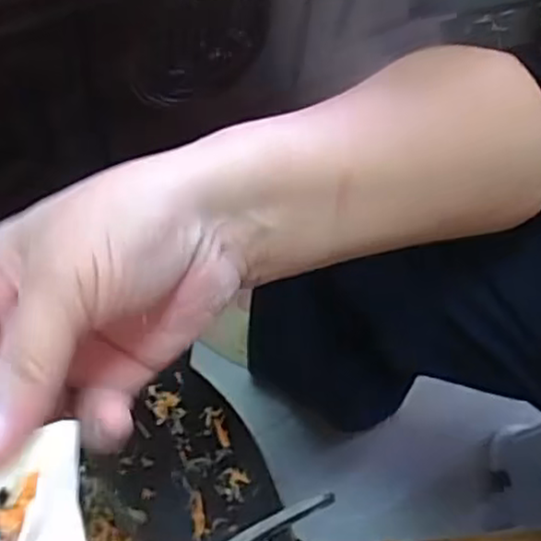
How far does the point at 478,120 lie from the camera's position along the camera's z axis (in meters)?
0.28

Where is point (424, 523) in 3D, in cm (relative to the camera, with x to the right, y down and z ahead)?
(14.8, 24.1, 72.4)

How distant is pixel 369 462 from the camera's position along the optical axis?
2.460ft

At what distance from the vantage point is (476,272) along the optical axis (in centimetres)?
35.8

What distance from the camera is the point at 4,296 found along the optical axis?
0.721 ft

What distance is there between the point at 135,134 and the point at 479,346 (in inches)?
12.13

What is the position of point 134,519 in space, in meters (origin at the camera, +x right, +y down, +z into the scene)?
(-0.091, 0.157, 0.456)

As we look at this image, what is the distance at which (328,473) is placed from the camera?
73.8cm

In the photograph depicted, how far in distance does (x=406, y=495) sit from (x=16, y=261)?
0.60m

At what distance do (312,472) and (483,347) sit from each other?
0.38m

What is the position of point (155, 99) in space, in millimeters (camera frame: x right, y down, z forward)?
(-95, -142, 525)

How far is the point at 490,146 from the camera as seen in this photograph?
28.0cm

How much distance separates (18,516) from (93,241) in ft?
0.25

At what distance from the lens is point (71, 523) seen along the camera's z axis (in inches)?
7.21

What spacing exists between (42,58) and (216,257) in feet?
0.91

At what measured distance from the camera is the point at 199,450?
45.2cm

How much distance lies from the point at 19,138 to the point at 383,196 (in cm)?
31.1

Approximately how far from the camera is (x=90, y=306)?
0.661ft
